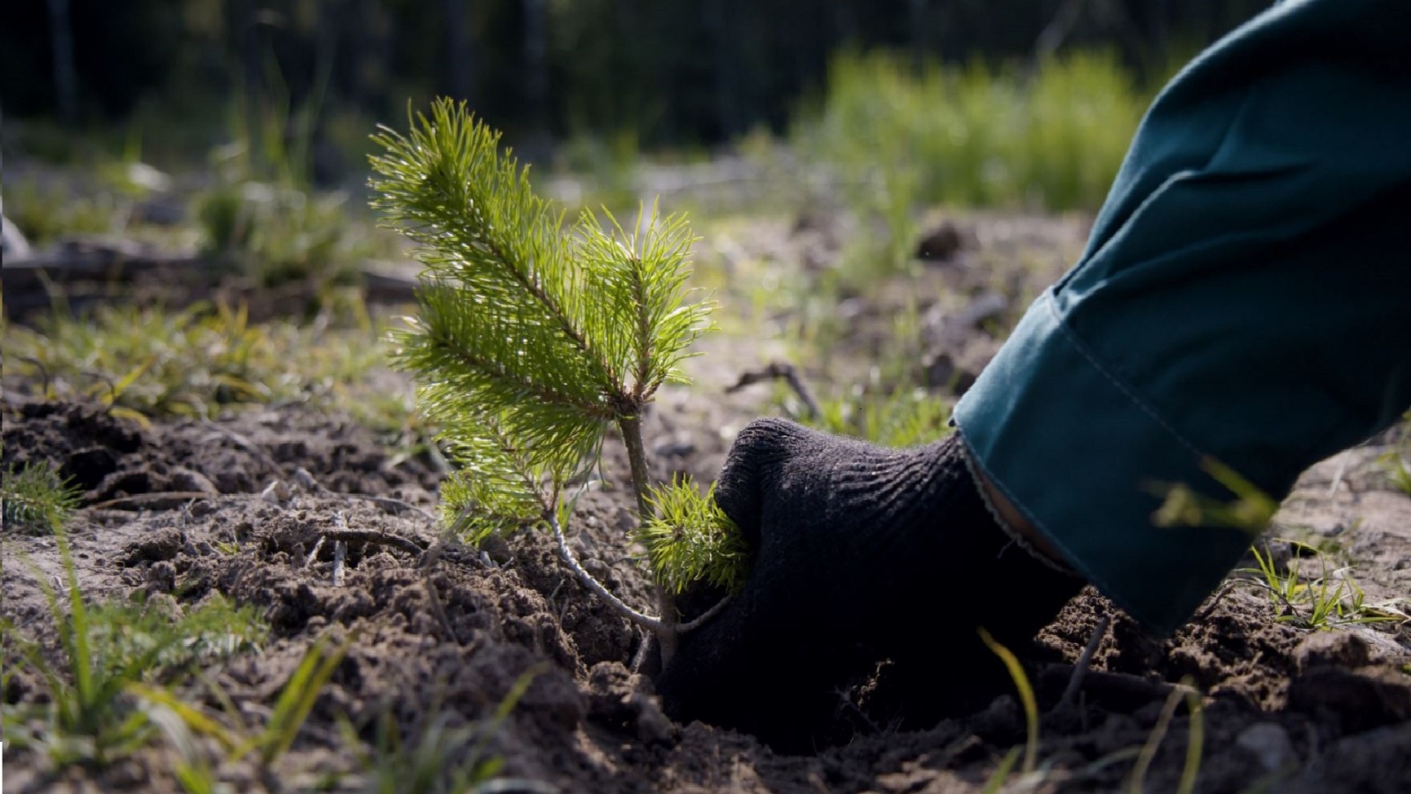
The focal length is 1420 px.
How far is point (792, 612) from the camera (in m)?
0.512
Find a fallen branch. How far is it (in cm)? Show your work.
Position in the image: (152, 500)
Endpoints: (85, 507), (216, 495)
Size in pixels = sqrt((216 - 85)**2 + (507 - 495)**2) = 132 px
True size ~ 5.8 cm
Distance from the camera = focal length * true size / size in pixels = 1420 * 5.8 / 132 = 62.4 cm
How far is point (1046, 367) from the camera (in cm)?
46.1
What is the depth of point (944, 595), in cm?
49.3
